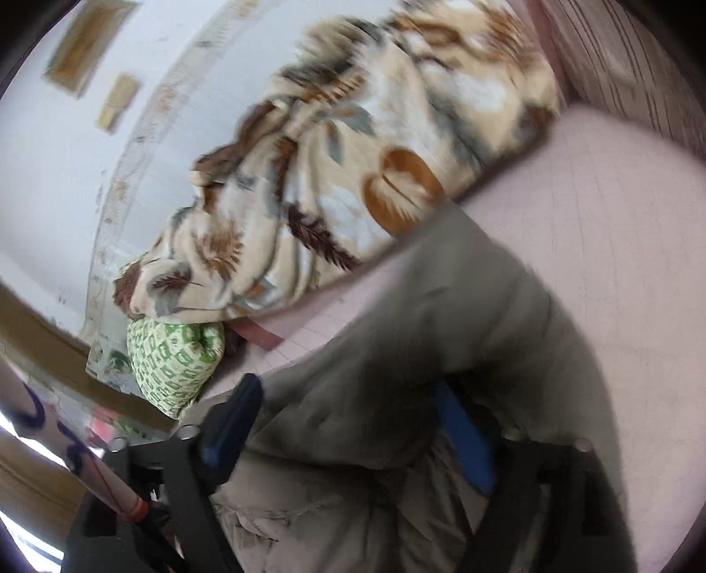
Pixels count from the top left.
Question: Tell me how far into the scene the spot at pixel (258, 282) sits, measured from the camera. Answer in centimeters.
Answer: Maybe 45.0cm.

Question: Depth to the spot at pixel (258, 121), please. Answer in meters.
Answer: Maybe 0.382m.

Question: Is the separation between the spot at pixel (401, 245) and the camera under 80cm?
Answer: yes

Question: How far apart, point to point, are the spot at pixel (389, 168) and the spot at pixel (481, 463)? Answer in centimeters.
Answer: Straight line: 35.7cm.

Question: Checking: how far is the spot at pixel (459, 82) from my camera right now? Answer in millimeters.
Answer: Looks like 264mm.

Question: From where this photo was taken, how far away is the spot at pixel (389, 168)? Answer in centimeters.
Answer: Somewhere near 33.5cm.

